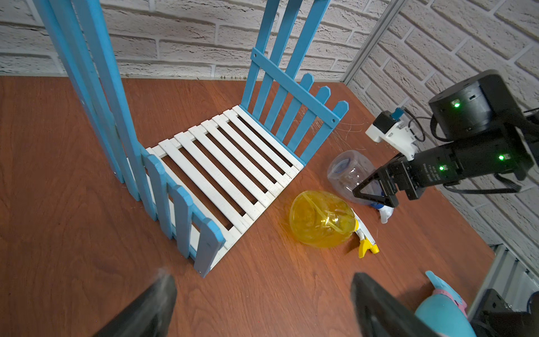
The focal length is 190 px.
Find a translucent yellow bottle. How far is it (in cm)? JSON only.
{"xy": [322, 220], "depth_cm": 29.1}
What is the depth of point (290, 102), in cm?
57.5
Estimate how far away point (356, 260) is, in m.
0.371
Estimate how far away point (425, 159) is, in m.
0.315
